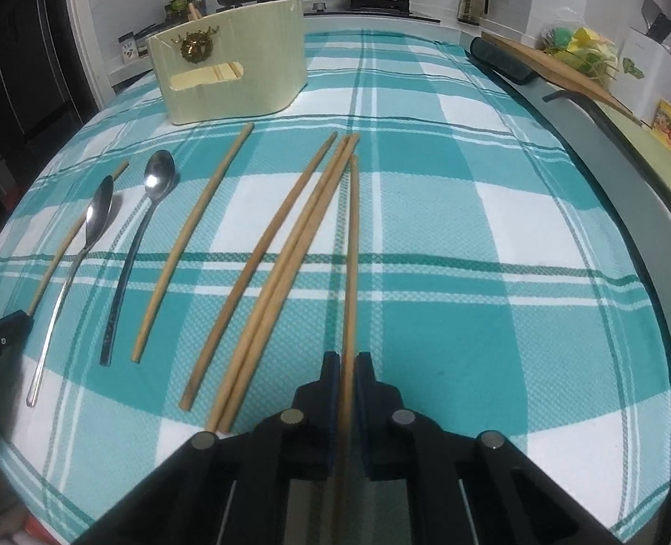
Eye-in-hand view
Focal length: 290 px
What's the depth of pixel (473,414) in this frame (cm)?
approx. 10.7 cm
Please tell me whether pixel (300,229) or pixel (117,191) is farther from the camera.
pixel (117,191)
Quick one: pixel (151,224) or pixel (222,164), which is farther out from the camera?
pixel (222,164)
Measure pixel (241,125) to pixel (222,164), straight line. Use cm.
approx. 7.5 cm
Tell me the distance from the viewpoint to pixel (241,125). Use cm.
approx. 25.5 cm
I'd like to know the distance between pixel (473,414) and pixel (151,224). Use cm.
approx. 23.6 cm
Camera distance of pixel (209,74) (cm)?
approx. 22.3 cm
